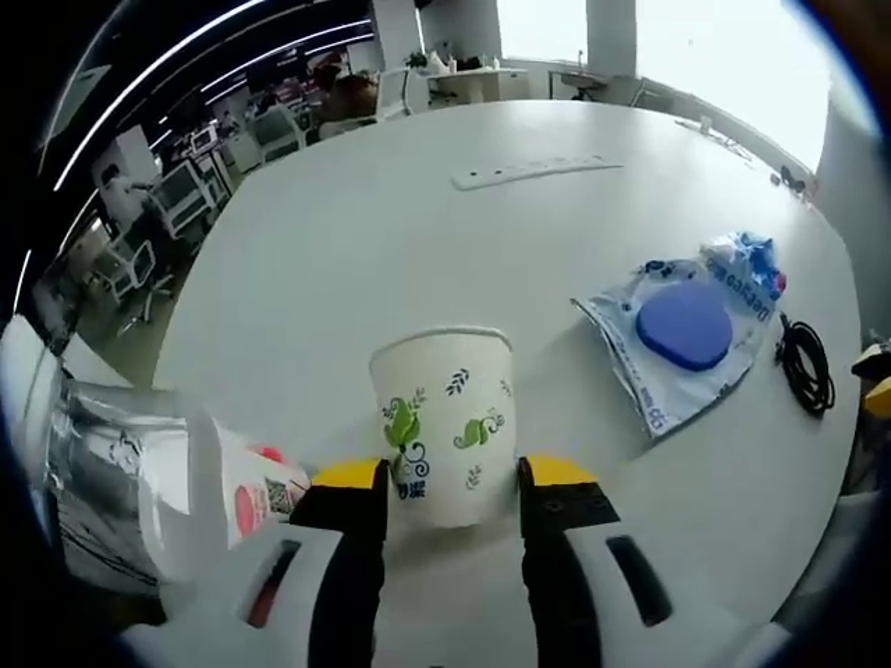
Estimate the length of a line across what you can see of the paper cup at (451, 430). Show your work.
Actual size ≈ 5.1 cm
Endpoints: (386, 439), (515, 422)
Apparent size = sqrt((515 - 386)^2 + (439 - 422)^2) = 130 px
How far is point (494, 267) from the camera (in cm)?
23.7
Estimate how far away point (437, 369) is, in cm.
10.7
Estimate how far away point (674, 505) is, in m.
0.111
